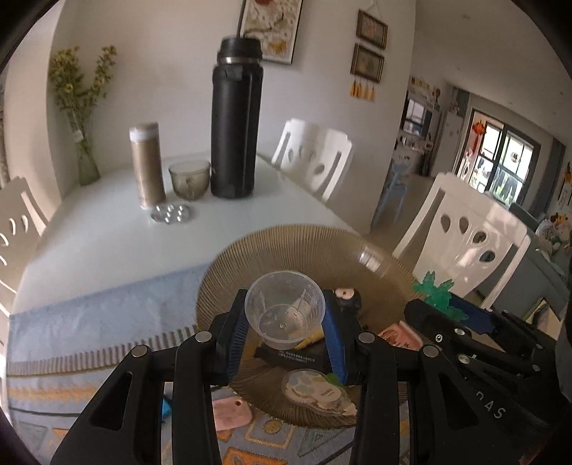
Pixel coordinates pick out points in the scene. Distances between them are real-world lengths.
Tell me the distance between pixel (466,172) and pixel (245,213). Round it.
532 cm
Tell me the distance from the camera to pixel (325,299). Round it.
11 cm
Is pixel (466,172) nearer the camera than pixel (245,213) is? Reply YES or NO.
NO
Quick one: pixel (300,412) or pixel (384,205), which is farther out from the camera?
pixel (384,205)
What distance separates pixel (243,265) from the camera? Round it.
27 cm
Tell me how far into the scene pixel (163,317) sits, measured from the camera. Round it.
24 cm
